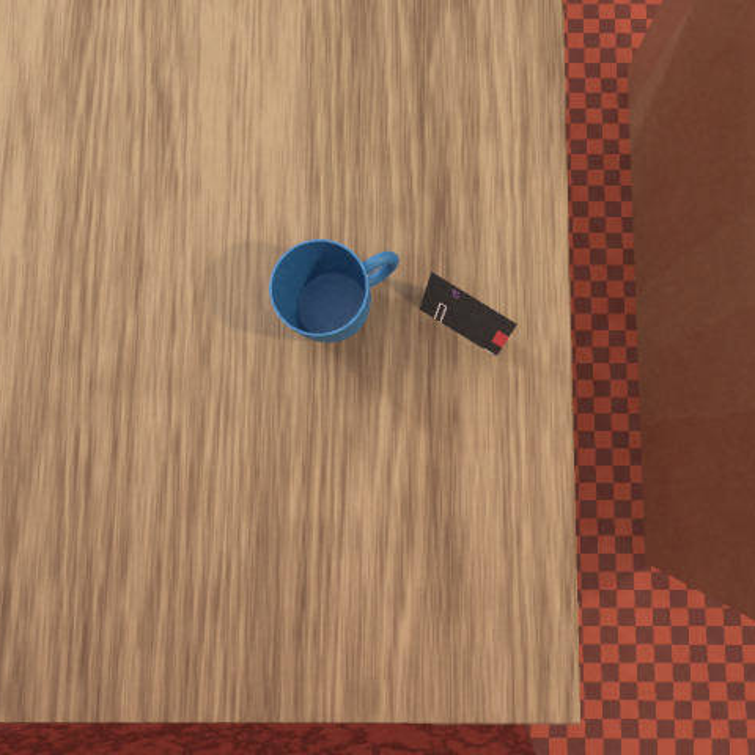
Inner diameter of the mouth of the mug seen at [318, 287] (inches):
2.8 inches
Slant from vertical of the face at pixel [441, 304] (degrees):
18°
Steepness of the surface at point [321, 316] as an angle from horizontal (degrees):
0°
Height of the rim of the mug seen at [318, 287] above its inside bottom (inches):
2.5 inches
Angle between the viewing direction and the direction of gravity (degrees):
8°
